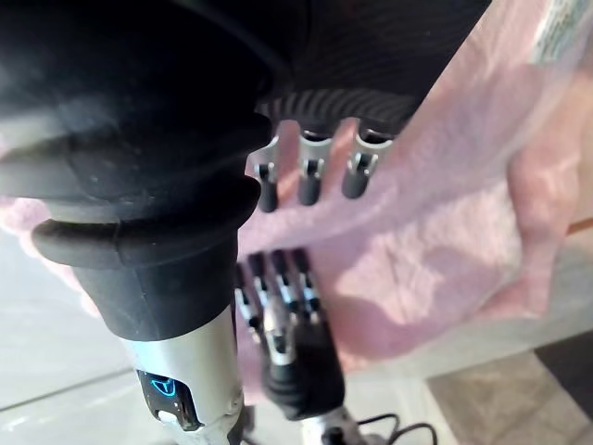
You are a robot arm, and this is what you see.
Estimate depth: pixel (x=203, y=375). -> 7.5 cm
Compute the norm of the vector from pixel (x=203, y=375) to pixel (x=338, y=120). -> 9.1 cm
How far is it from pixel (x=147, y=78) over to pixel (x=138, y=318)? -> 4.8 cm
Which object lies further away from the lens, pixel (x=147, y=78) or pixel (x=338, y=120)? -> pixel (x=338, y=120)
Okay, pixel (x=334, y=197) versus pixel (x=138, y=318): which one's closer to the camera? -> pixel (x=138, y=318)
How far would I have to move to get from pixel (x=352, y=163) to pixel (x=435, y=51) in a straight line? -> 9.7 cm
Of the two, pixel (x=352, y=163) and pixel (x=435, y=51), which is closest to the camera? -> pixel (x=435, y=51)
